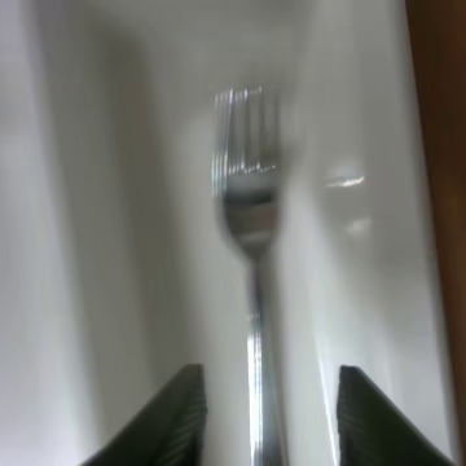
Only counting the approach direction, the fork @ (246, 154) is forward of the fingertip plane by 11 centimetres.
